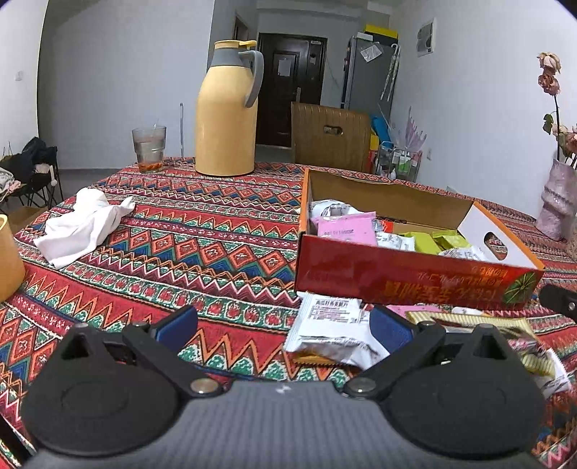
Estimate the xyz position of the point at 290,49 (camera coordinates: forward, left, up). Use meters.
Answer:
(3.796, -0.110, 3.288)

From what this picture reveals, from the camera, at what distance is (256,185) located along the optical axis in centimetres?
53.6

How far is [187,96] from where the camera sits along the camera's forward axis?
2337mm

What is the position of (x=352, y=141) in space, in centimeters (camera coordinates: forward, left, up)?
(116.0, -31.2, 46.2)

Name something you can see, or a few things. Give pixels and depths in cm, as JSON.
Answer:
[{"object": "patterned counter", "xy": [216, 224], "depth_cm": 37.9}]

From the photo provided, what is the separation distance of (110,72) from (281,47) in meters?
2.90

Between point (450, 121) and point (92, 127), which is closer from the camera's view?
point (450, 121)

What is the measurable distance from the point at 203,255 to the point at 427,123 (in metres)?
2.12

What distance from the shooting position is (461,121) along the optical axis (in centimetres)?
127.6

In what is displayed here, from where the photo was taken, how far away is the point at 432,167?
1.69 metres

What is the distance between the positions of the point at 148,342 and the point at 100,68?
11.630 ft

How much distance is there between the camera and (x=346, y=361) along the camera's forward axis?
0.597 feet

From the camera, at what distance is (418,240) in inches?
13.67

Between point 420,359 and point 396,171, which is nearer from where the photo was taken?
point 420,359

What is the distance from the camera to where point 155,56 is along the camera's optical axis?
208.5cm

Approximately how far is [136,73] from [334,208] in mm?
3058

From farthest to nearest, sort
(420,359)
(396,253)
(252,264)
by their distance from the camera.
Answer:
(252,264) → (396,253) → (420,359)

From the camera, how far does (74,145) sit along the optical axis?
2564mm
